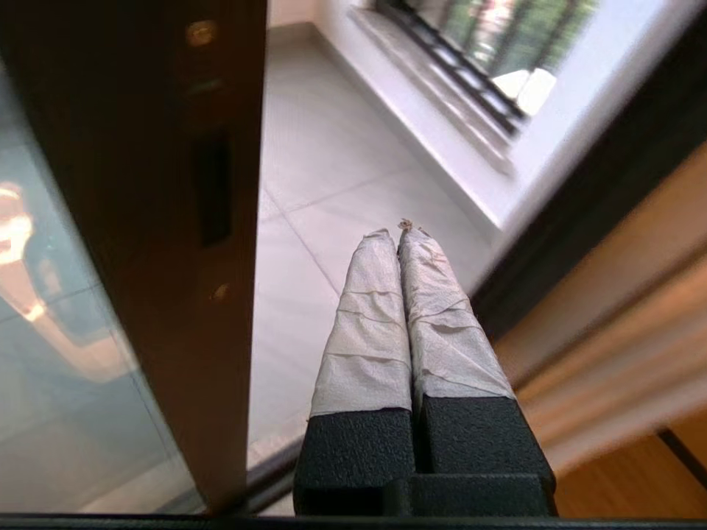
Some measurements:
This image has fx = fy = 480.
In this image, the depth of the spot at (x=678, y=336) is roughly 77 cm.
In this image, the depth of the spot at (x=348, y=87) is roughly 210 cm.
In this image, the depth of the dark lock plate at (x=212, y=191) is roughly 22 cm.
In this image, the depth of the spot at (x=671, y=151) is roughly 60 cm.
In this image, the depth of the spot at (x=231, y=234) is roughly 26 cm.
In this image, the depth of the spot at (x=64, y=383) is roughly 126 cm.
